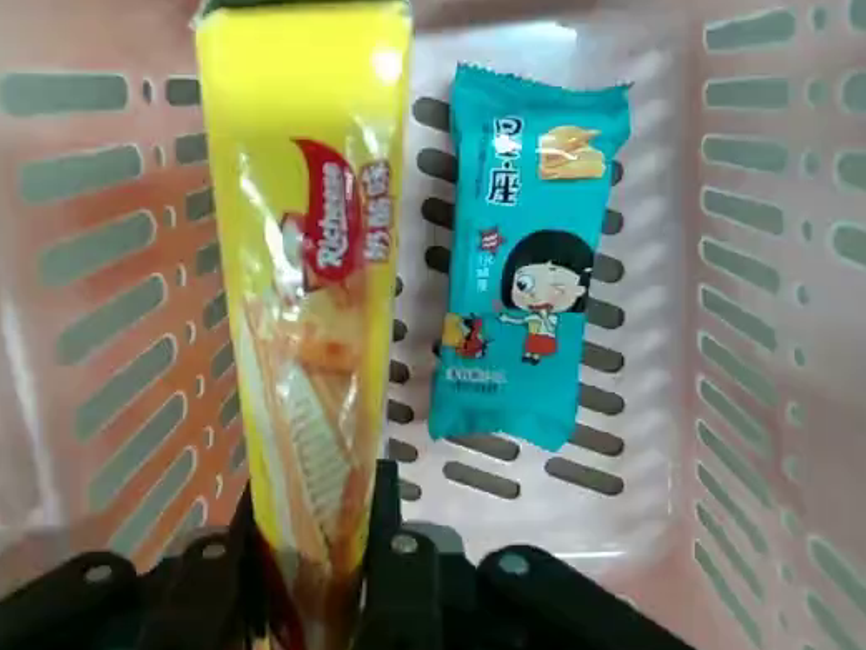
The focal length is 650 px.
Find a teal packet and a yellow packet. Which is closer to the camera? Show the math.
Teal packet: pixel (537, 143), depth ≈ 19.9 cm
Yellow packet: pixel (301, 77), depth ≈ 9.6 cm
Depths: 9.6 < 19.9
Closer to the camera: yellow packet
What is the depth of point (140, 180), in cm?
16.2
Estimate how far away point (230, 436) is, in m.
0.209
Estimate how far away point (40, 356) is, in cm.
12.2
